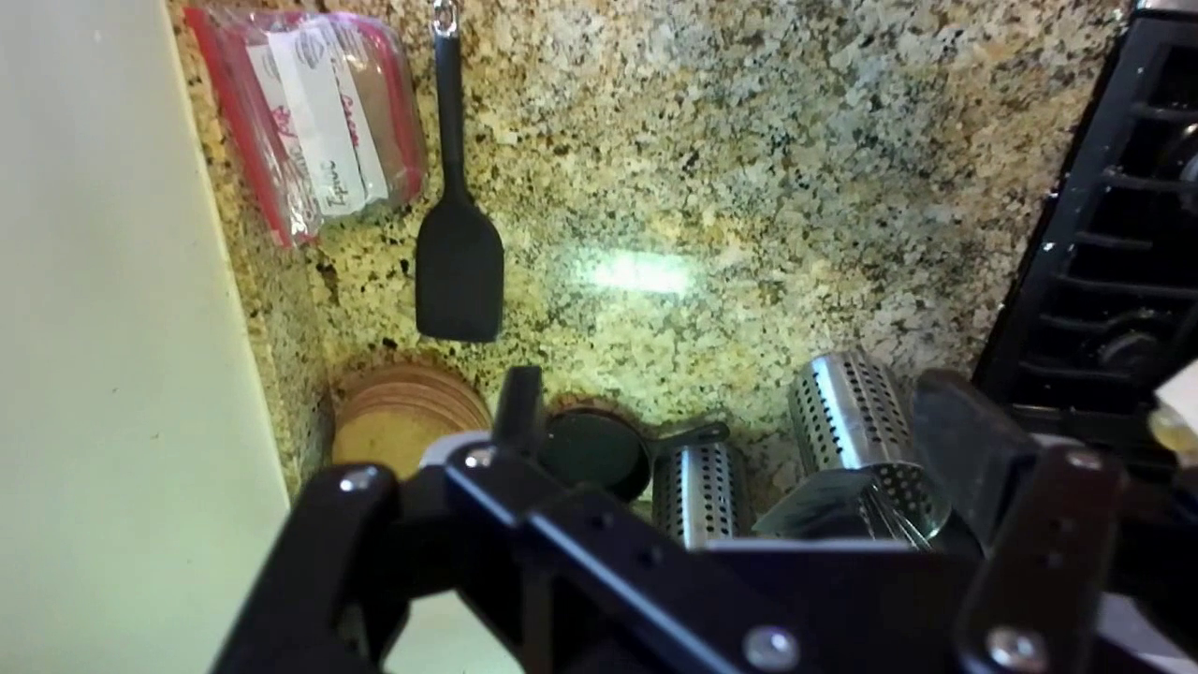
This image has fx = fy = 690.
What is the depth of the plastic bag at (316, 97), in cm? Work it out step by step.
Physical span: about 15.8 cm
Opposite edges: (231, 130), (406, 63)
Span in the image = sqrt((406 - 231)^2 + (130 - 63)^2) = 187 px
Distance = focal length * physical span / span in the image = 690 * 15.8 / 187 = 58.3 cm
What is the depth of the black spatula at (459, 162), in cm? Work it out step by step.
Physical span: about 31.5 cm
Opposite edges: (459, 40), (459, 340)
Span in the image = 340 - 40 = 300 px
Distance = focal length * physical span / span in the image = 690 * 31.5 / 300 = 72.5 cm
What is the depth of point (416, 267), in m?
0.74
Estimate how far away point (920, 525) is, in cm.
63.2
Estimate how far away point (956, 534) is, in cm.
70.0
